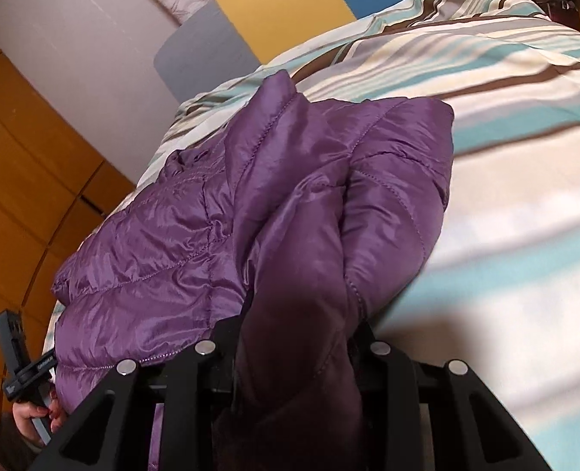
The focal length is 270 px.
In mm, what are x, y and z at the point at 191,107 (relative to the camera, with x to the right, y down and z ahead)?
(-373, -488, 874)

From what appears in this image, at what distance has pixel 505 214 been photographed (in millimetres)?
107

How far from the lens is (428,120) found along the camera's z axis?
137 mm

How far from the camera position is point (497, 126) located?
0.448 ft

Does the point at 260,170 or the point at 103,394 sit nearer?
the point at 103,394

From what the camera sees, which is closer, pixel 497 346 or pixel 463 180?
pixel 497 346

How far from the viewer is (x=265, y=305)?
8.8 centimetres

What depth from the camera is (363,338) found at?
8.3 cm

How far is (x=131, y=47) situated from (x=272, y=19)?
2.795 feet

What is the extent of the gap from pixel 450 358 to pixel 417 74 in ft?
0.907

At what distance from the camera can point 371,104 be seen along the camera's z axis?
168 millimetres

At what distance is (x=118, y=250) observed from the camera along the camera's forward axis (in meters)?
0.215

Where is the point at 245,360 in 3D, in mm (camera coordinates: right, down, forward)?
(-14, 39, 74)

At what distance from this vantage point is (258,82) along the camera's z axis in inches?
30.71

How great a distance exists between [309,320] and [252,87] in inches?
35.36

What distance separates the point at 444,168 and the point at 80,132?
2062 millimetres

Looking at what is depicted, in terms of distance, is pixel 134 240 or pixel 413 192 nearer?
pixel 413 192
